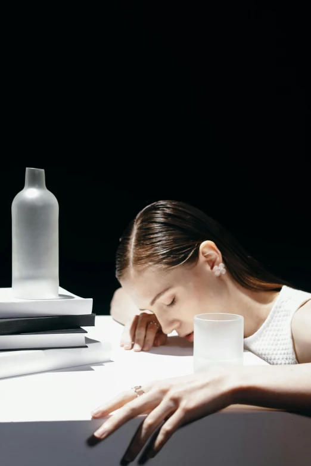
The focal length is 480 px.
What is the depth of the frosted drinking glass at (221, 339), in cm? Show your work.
Edge pixels: (219, 312), (219, 368)
Real size ≈ 12.8 cm
Size in the image = 368 − 312 = 56 px
Distance from the camera = focal length × real size / size in the image = 480 × 12.8 / 56 = 109.7 cm
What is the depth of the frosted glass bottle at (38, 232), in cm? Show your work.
Edge pixels: (35, 168), (34, 299)
Real size ≈ 33.5 cm
Size in the image = √((35 − 34)² + (299 − 168)²) = 131 px
Distance from the camera = focal length × real size / size in the image = 480 × 33.5 / 131 = 122.7 cm
